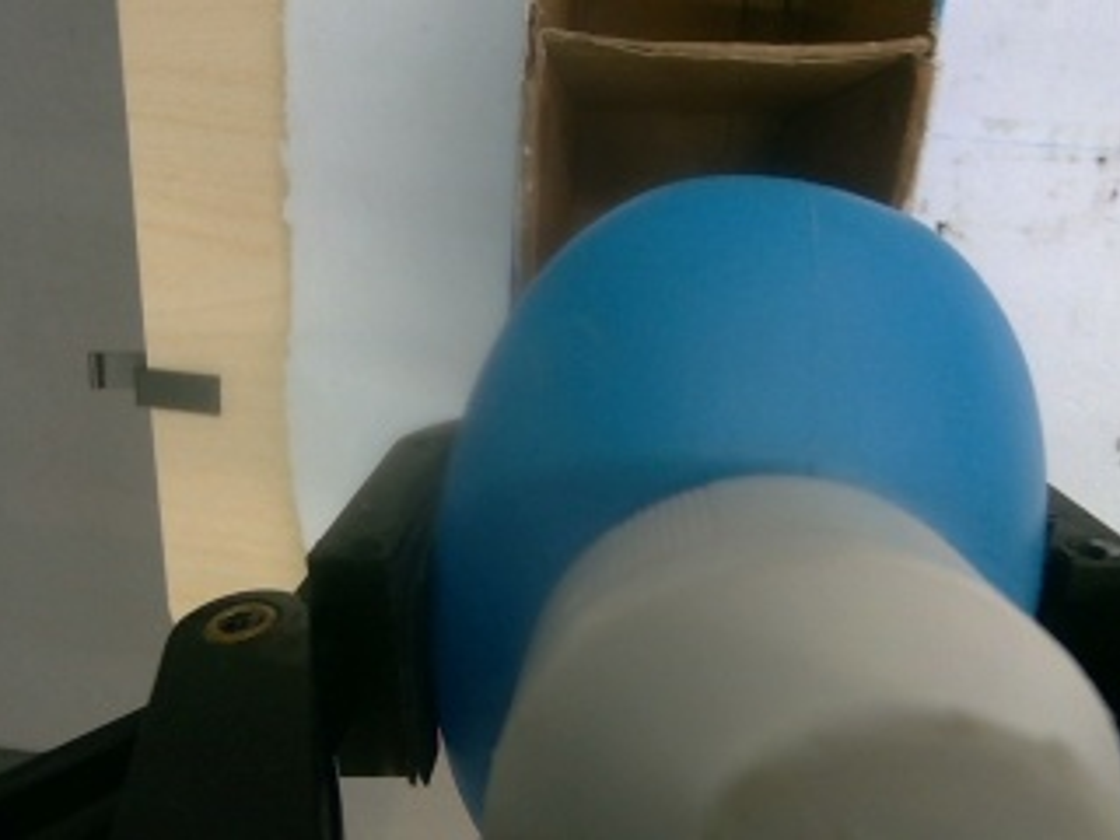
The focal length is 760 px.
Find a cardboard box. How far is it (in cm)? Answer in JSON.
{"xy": [824, 110], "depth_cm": 27.0}
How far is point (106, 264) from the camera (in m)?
0.99
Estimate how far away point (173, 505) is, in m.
0.41
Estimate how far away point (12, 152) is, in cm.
95.5
